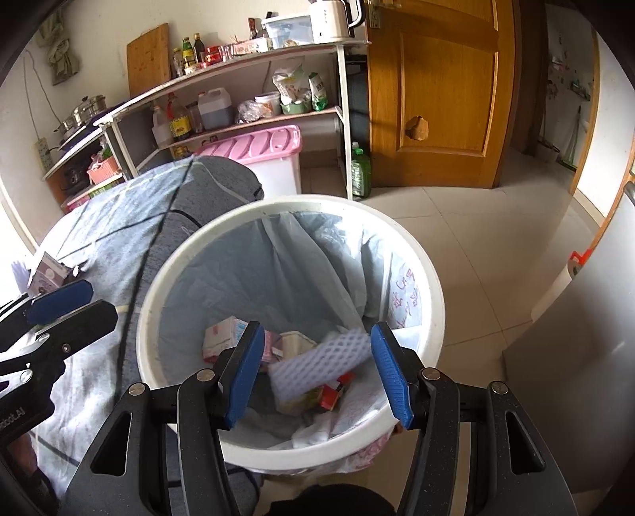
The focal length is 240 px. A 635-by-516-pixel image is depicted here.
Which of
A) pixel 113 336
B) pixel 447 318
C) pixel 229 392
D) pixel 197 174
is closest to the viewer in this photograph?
pixel 229 392

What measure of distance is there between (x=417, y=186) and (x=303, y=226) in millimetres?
1110

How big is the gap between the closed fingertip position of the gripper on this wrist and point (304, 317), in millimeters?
186

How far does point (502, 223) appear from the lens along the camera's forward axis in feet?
3.077

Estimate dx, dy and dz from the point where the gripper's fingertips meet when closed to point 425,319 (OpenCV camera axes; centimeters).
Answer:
(7.1, -0.2, 1.7)

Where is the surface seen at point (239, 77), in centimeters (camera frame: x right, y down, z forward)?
(-39.7, -98.0, 94.1)

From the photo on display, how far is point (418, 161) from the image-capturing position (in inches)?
41.01

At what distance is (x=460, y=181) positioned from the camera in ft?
3.616

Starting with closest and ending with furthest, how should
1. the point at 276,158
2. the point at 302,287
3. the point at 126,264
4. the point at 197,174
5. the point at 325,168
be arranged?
1. the point at 126,264
2. the point at 302,287
3. the point at 197,174
4. the point at 276,158
5. the point at 325,168

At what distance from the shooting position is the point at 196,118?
3.236 feet

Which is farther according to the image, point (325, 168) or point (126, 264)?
point (325, 168)

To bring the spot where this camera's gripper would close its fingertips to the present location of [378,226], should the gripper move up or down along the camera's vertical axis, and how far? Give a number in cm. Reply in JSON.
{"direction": "up", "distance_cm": 7.4}

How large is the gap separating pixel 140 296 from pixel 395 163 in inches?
45.60

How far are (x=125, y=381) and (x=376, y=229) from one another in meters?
0.254

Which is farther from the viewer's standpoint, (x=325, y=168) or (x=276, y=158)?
(x=325, y=168)

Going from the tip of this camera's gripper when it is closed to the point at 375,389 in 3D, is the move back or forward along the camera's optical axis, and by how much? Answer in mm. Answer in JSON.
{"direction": "forward", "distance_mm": 45}

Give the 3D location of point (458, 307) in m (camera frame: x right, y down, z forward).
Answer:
(0.464, 0.133, 0.688)

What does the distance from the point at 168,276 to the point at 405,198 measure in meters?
1.112

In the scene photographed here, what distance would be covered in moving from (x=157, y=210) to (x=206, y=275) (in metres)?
0.144

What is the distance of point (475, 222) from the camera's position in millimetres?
952

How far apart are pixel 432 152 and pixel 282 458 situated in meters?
1.260

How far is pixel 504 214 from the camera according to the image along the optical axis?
97.8 centimetres

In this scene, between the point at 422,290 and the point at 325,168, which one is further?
the point at 325,168

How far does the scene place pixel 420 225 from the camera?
96.5 centimetres

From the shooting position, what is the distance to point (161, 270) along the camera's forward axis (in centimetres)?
20.1

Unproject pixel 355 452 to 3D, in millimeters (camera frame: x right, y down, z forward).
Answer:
(20, 94, 96)

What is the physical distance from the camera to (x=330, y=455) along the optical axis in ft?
0.316
